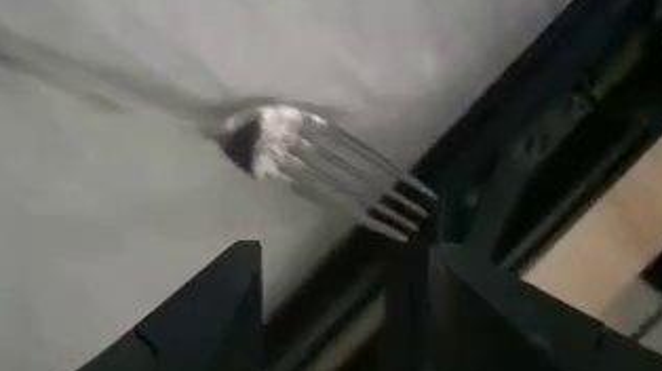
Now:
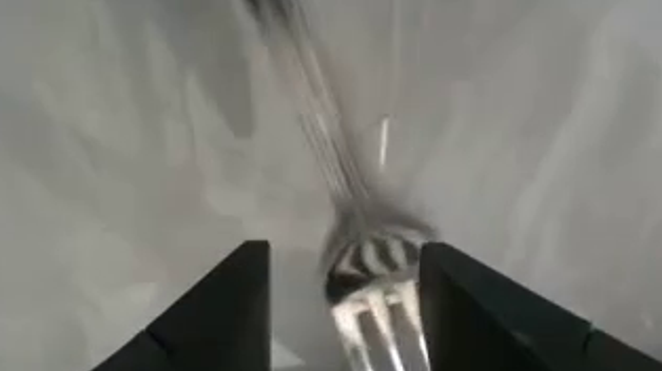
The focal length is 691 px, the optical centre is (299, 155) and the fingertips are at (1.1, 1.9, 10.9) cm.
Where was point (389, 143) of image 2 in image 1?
[181, 76]
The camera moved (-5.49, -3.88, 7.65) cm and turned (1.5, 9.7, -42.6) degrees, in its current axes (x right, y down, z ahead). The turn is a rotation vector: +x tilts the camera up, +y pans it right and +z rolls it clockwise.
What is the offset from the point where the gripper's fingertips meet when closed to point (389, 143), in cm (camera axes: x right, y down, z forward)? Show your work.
In image 1: (181, 76)
Lens distortion: small
Corrected for the turn = (181, 76) rotated by (-1.5, -9.7, 42.6) degrees = (150, -13)
Shift in x = 150 − 389 = -239 px
Pixels from centre = 150 − 299 = -149 px
Depth = (focal length × move right − pixels from centre × move ahead) / shift = (691 × (-5.49) − (-149) × 7.65) / (-239) = (-3793.59 − (-1139.85)) / (-239) = -2653.74 / (-239) = 11.1 cm
Right of the camera = (x − centre x) × depth / focal length = (389 − 299) × 11.1 / 691 = 1.4 cm
Down from the camera = (y − centre y) × depth / focal length = (143 − 155) × 11.1 / 691 = -0.2 cm
From the fingertips = (right, down, depth) − fingertips = (1.4, -0.2, 11.1) − (1.1, 1.9, 10.9) = (0.3, -2.1, 0.2) cm
Between the fingers? no
